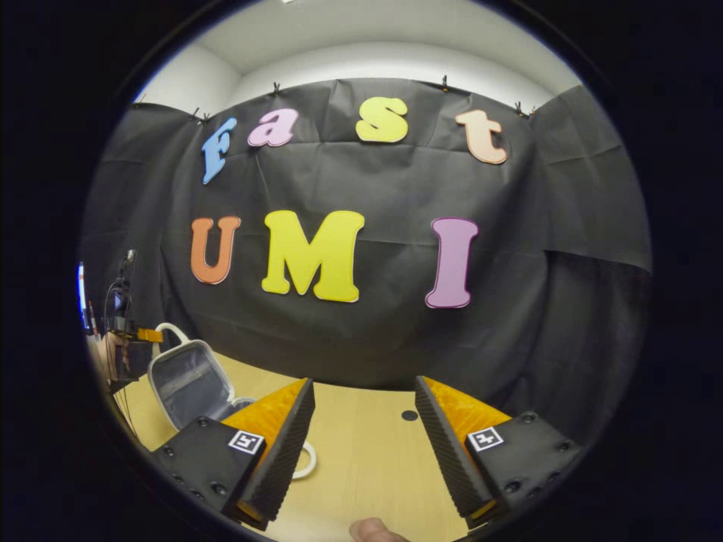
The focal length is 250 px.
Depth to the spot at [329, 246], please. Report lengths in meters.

roughly 0.72m

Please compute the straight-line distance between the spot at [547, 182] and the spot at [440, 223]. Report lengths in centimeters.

roughly 59cm

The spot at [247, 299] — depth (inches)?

roughly 31in

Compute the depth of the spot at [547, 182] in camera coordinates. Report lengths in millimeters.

roughly 686mm

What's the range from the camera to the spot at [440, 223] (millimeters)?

roughly 671mm

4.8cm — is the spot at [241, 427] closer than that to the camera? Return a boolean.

false

